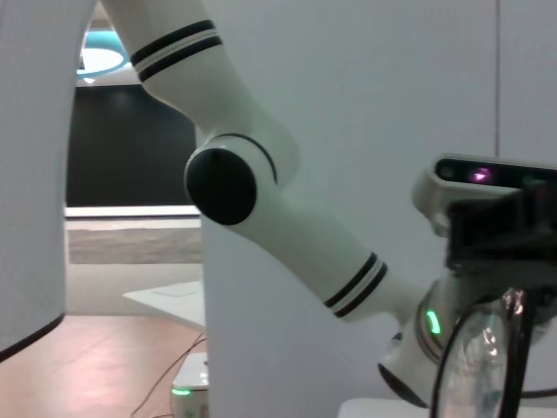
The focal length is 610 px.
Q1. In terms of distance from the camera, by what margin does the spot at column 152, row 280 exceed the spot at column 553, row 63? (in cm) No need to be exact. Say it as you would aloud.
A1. one hundred ninety-nine centimetres

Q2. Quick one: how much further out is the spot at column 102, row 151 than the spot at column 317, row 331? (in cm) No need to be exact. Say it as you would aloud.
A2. two hundred twenty-six centimetres

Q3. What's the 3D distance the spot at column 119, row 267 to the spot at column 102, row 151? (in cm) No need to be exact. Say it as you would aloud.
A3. sixty centimetres

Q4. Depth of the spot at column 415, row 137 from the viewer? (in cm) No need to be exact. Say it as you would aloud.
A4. sixty-five centimetres

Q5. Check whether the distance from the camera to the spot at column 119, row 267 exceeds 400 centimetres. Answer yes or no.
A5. no

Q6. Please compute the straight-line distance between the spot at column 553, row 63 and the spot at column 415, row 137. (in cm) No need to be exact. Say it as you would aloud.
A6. fifteen centimetres

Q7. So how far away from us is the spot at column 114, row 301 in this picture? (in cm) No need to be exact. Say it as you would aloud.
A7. two hundred fifty-one centimetres

